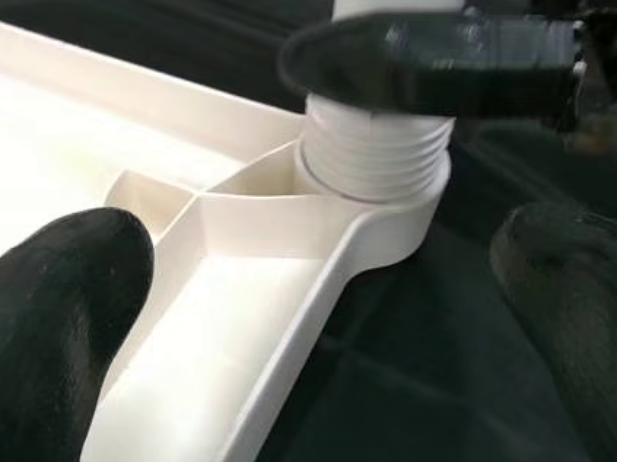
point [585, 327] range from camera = 80 millimeters
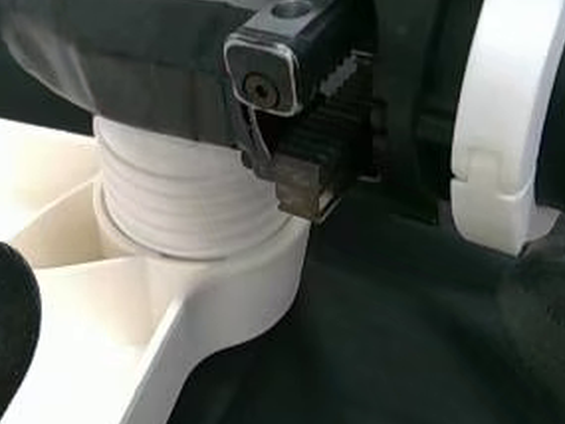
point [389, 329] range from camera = 228 millimeters
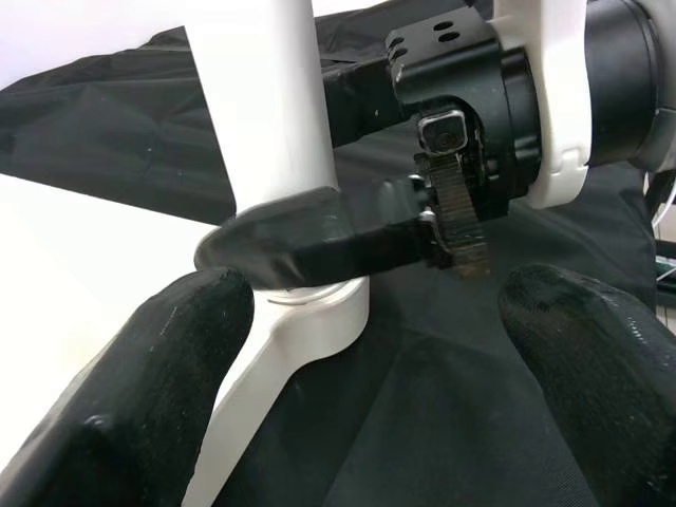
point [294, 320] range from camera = 160 millimeters
